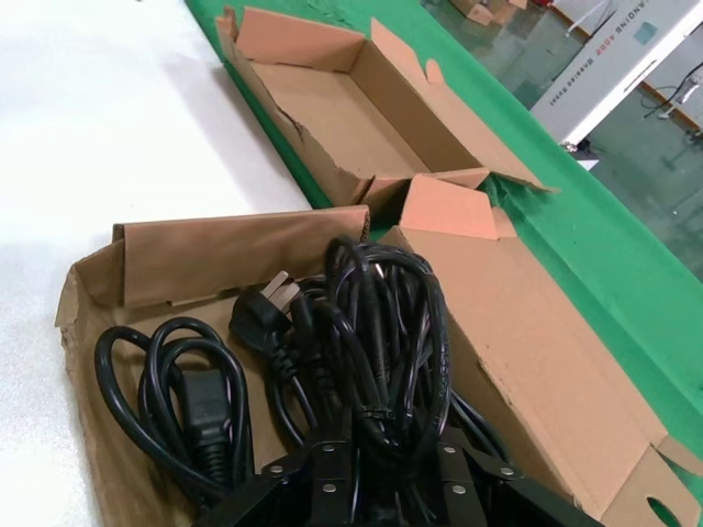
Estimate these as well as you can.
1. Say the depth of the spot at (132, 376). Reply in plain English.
The depth is 224 mm.
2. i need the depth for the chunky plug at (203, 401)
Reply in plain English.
207 mm.
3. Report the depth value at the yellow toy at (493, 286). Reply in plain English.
I can't spot any yellow toy.
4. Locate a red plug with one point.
No red plug in view, so I can't say.
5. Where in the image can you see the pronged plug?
(261, 309)
